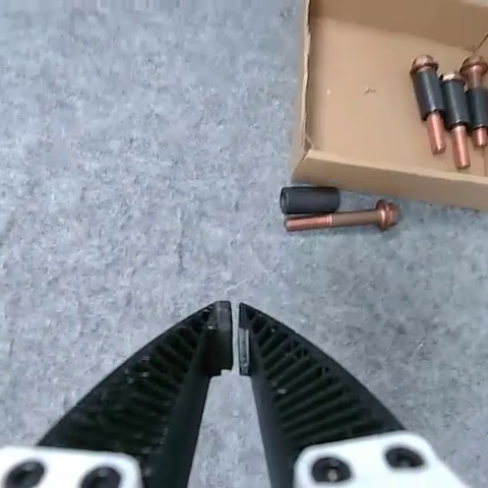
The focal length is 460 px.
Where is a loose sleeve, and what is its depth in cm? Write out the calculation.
Position in the image: (309, 199)
Endpoints: (280, 200), (340, 200)
Size in the image = 340 - 280 = 60 px
Real size ~ 3.9 cm
Depth = focal length * real size / size in the image = 460 * 3.9 / 60 = 29.9 cm
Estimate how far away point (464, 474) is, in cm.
26.7
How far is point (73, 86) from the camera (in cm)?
32.9
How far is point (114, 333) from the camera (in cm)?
27.5
